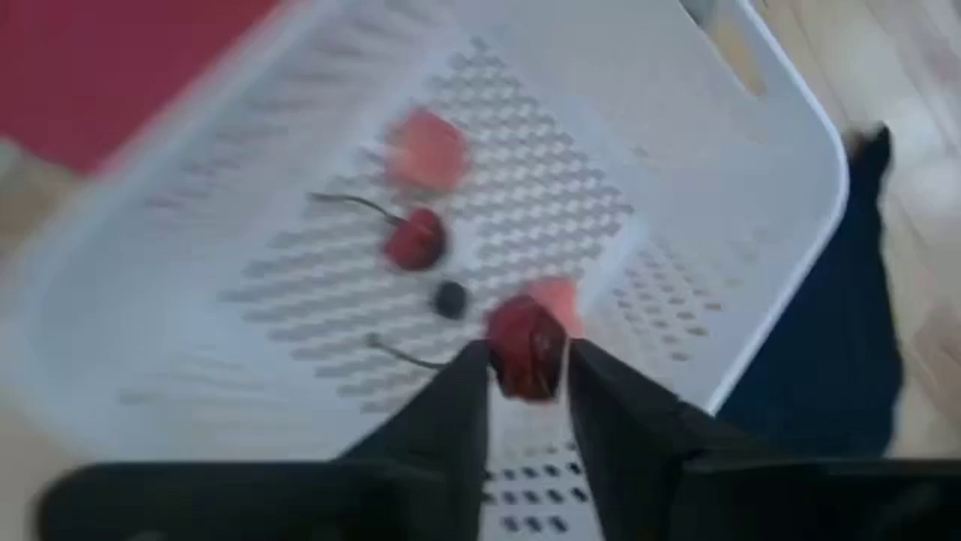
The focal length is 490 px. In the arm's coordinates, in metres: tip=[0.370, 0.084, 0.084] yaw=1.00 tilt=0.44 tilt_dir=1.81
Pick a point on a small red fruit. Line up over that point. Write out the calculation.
Small red fruit: pixel (524, 344)
Spot straight below the gripper: (529, 356)
Offset right in the image ≈ -0.002 m
Offset up in the image ≈ 0.003 m
Image right, in the arm's axes = (cos(yaw), sin(yaw)) = (cos(1.00), sin(1.00)) = (0.540, 0.841)
Image up, in the arm's axes = (-sin(yaw), cos(yaw)) = (-0.841, 0.540)
Move = offset right * image right + offset up * image up = -0.002 * (0.540, 0.841) + 0.003 * (-0.841, 0.540) = (-0.004, 0.000) m
Goal = tip + move = (0.370, 0.084) + (-0.004, 0.000) = (0.366, 0.084) m
Length of the move = sqrt((-0.004)^2 + 0.000^2) = 0.004 m
Lined up before moving (within 0.02 m)? 0.004 < 0.02, so yes
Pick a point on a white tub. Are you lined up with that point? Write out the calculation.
White tub: pixel (781, 166)
Spot straight below the gripper: (529, 356)
Offset right in the image ≈ 0.119 m
Offset up in the image ≈ 0.055 m
Image right, in the arm's axes = (cos(yaw), sin(yaw)) = (cos(1.00), sin(1.00)) = (0.540, 0.841)
Image up, in the arm's axes = (-sin(yaw), cos(yaw)) = (-0.841, 0.540)
Move = offset right * image right + offset up * image up = 0.119 * (0.540, 0.841) + 0.055 * (-0.841, 0.540) = (0.018, 0.130) m
Goal = tip + move = (0.370, 0.084) + (0.018, 0.130) = (0.388, 0.214) m
Length of the move = sqrt(0.018^2 + 0.130^2) = 0.131 m
Lined up (within 0.02 m)? 0.131 >= 0.02, so no
